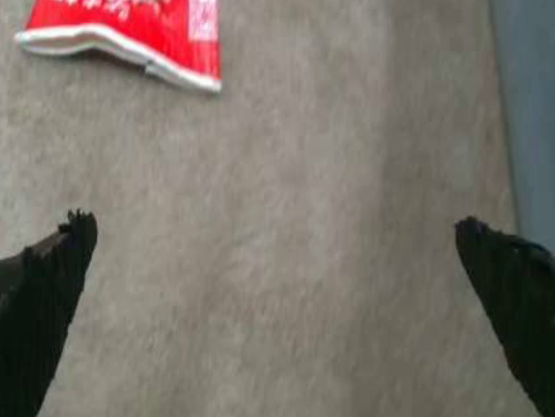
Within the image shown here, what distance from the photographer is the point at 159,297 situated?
27.8cm

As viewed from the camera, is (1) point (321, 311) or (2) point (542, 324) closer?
(2) point (542, 324)

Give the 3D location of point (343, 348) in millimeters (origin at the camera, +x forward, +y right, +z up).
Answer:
(298, 45, -72)

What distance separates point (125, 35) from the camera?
34.3 centimetres

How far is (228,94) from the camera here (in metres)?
0.379

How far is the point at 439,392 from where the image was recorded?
0.302m

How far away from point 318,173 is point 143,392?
0.631 feet

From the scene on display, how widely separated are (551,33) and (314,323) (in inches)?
10.62

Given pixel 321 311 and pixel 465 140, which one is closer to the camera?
pixel 321 311

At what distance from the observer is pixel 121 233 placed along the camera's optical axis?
0.955ft

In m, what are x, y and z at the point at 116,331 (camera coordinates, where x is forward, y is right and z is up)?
(0.261, -0.101, -0.058)

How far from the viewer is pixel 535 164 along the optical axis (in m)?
0.372

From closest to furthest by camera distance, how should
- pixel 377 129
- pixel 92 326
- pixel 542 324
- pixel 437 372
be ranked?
1. pixel 542 324
2. pixel 92 326
3. pixel 437 372
4. pixel 377 129

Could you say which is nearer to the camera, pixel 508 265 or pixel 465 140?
pixel 508 265

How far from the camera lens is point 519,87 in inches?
17.69

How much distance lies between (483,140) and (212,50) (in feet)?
0.881

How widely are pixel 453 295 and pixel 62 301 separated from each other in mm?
309

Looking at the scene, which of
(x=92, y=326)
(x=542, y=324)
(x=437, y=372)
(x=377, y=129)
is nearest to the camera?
(x=542, y=324)

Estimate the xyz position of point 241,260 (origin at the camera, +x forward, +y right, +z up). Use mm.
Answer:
(308, -27, -28)

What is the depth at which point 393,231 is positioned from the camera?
0.357 m

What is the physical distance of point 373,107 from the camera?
42.0cm

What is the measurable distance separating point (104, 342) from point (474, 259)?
21.5cm

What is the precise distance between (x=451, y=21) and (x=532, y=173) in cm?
20.5
